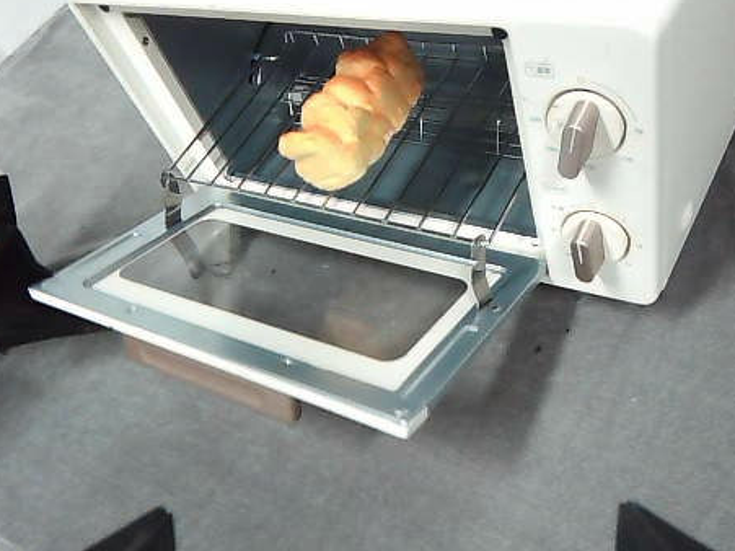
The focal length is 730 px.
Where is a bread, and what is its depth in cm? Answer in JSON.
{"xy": [351, 119], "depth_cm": 42.8}
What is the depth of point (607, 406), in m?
0.422
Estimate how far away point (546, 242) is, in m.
0.420
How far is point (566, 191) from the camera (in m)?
0.375
